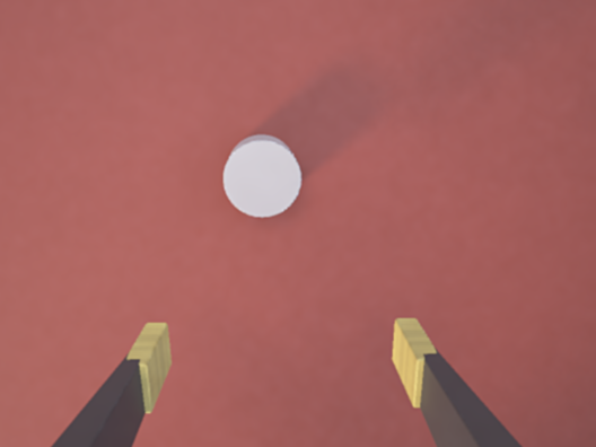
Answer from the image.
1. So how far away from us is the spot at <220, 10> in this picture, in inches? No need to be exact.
7 in
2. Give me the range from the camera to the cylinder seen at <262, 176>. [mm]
184 mm
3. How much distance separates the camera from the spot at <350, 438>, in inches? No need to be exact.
10 in
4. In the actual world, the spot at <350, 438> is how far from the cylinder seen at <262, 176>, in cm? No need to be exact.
18 cm
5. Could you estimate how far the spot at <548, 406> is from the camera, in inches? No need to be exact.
11 in
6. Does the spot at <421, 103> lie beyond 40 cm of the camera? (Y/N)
N
